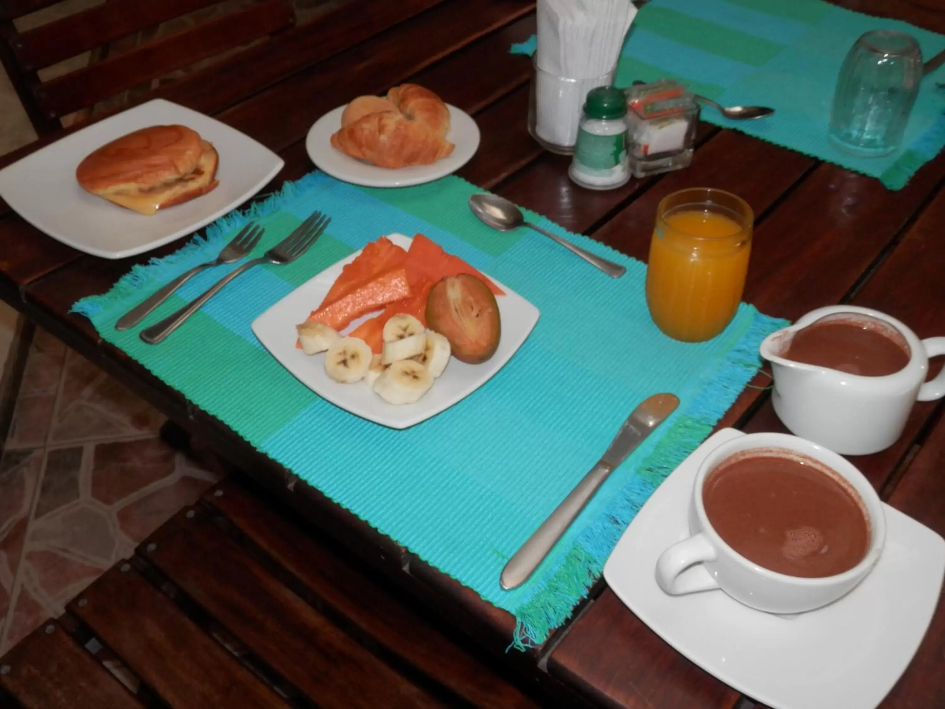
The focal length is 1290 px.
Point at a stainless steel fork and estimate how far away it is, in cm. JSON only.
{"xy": [269, 257], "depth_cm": 99.4}
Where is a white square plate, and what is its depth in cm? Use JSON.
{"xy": [360, 392], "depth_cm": 85.9}
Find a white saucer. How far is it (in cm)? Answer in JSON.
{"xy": [383, 174], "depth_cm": 107.1}
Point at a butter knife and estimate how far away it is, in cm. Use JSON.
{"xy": [588, 487], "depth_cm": 80.8}
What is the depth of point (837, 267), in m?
0.993
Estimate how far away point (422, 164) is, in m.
1.086
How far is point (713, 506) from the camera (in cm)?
74.7
